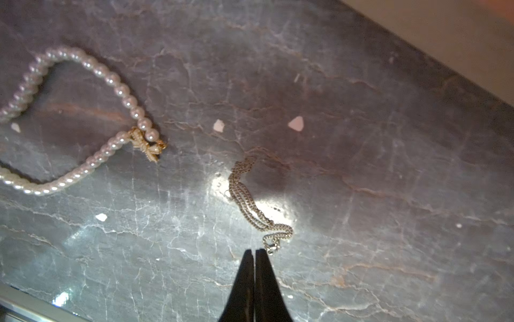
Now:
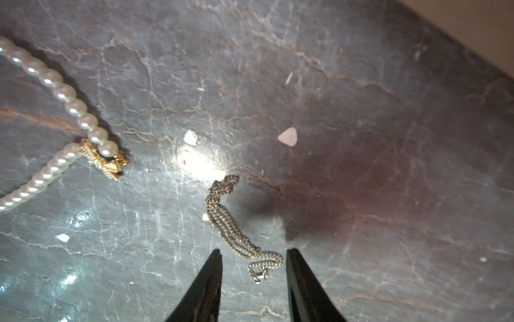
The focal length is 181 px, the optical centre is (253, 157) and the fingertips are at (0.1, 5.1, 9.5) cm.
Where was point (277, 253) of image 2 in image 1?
[288, 225]
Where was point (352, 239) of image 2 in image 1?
[350, 210]
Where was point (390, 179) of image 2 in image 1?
[378, 156]
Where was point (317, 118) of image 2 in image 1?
[319, 108]
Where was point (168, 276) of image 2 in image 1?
[192, 251]
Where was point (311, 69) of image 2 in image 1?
[314, 71]
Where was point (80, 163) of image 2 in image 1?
[125, 149]
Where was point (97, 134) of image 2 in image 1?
[144, 123]
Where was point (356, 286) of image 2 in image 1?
[356, 254]
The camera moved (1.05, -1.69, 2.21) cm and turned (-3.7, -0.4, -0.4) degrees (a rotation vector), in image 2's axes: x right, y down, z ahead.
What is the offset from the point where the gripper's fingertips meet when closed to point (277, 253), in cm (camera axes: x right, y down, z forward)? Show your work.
Match in image 1: (288, 225)
Lens distortion: small
Corrected for the turn = (288, 225) rotated by (3.7, 0.4, 0.4) degrees = (288, 212)
Parallax in y = 212 - 253 = -41 px
Pixels from centre = 212 - 157 = 55 px
Depth = (focal length * move down - pixels from centre * move ahead) / parallax = (181 * (-1.69) - 55 * 2.21) / (-41) = (-305.89 - 121.55) / (-41) = -427.44 / (-41) = 10.4 cm
Right of the camera ~ 1.4 cm
Down from the camera ~ 5.2 cm
Offset = (right, down, depth) - fingertips = (1.4, 5.2, 10.4) - (0.1, 5.1, 9.5) = (1.3, 0.1, 0.9) cm
If I closed now, would that point be between the fingertips? maybe
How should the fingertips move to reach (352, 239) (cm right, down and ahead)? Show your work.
Match in image 1: (350, 210)
Lens distortion: small
Corrected for the turn = (350, 210) rotated by (3.7, 0.4, 0.4) degrees = (350, 198)
Parallax in y = 198 - 239 = -41 px
Pixels from centre = 198 - 157 = 41 px
Depth = (focal length * move down - pixels from centre * move ahead) / parallax = (181 * (-1.69) - 41 * 2.21) / (-41) = (-305.89 - 90.61) / (-41) = -396.5 / (-41) = 9.7 cm
Right of the camera ~ 5.3 cm
Down from the camera ~ 4.1 cm
Offset = (right, down, depth) - fingertips = (5.3, 4.1, 9.7) - (0.1, 5.1, 9.5) = (5.2, -1.0, 0.2) cm
If I closed now, would that point be between the fingertips? no
